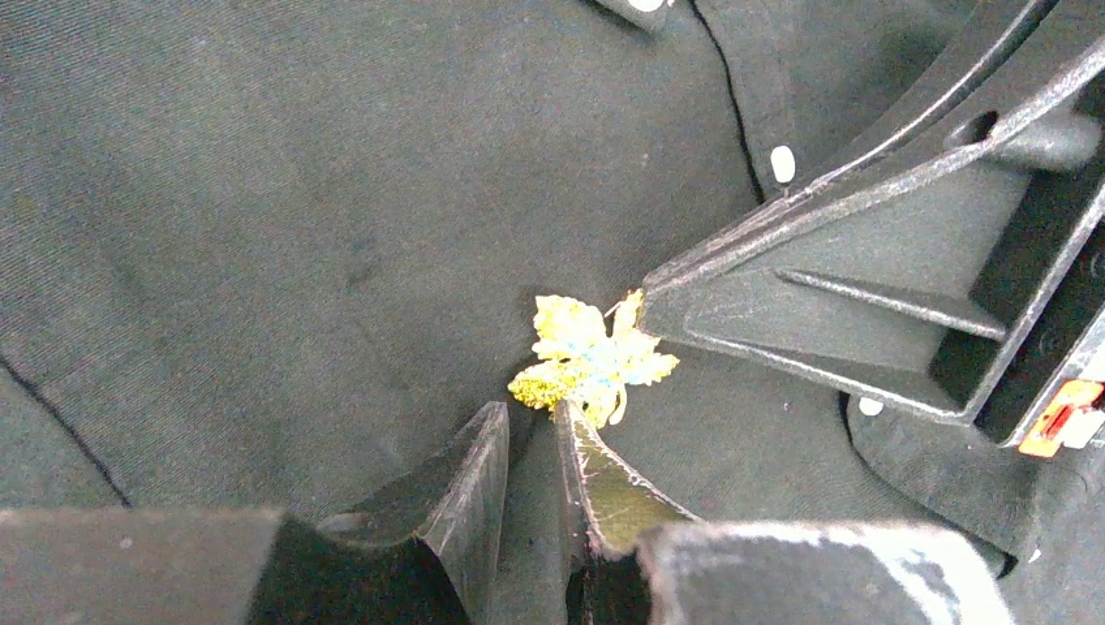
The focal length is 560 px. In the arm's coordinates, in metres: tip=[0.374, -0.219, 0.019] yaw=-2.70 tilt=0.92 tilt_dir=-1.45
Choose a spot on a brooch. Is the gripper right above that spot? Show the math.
Brooch: at (593, 358)
Going straight down, the gripper lands at: (531, 412)
Error right in the picture ~ 0.015 m
Error up in the picture ~ 0.014 m
Picture right, in the arm's axes = (cos(yaw), sin(yaw)) = (cos(-2.70), sin(-2.70)) = (-0.904, -0.427)
Picture up, in the arm's axes = (-sin(yaw), cos(yaw)) = (0.427, -0.904)
Move = error right * picture right + error up * picture up = 0.015 * (-0.904, -0.427) + 0.014 * (0.427, -0.904) = (-0.008, -0.019) m
New position = tip + move = (0.374, -0.219) + (-0.008, -0.019) = (0.366, -0.238) m
Distance to move = sqrt((-0.008)**2 + (-0.019)**2) = 0.021 m
Lined up (within 0.02 m)? 0.021 >= 0.02, so no
